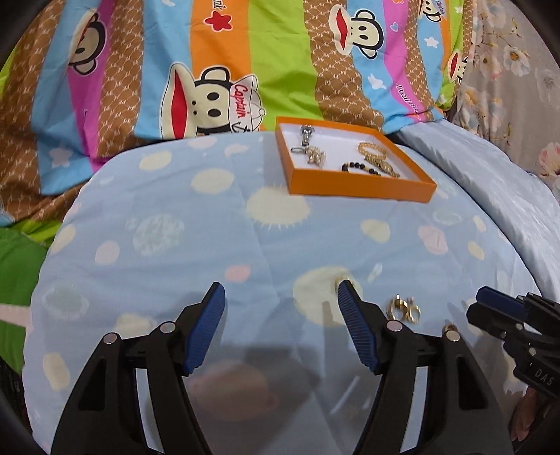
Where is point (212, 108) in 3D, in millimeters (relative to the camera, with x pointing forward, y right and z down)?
(348, -126, -223)

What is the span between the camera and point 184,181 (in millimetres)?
232

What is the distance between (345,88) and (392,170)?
0.919 ft

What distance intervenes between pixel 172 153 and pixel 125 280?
21.2 centimetres

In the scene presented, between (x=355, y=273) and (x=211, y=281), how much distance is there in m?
0.111

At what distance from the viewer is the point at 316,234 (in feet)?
0.628

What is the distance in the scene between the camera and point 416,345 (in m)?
0.058

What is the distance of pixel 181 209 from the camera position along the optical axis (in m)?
0.198

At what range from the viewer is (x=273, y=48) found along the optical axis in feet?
1.172

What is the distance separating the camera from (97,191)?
20.7 centimetres

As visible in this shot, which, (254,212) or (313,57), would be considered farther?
(313,57)

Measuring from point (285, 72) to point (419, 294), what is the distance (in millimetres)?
463

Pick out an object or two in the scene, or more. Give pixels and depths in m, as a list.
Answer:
- blue quilt [175,245]: 0.168 m

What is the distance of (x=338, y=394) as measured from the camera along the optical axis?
9.8 centimetres

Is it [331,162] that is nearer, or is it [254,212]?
[254,212]

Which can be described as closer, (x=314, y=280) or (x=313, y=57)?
(x=314, y=280)

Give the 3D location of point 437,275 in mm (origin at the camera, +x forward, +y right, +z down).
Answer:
(166, 154, 47)

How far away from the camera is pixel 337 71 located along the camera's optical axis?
40.9 cm
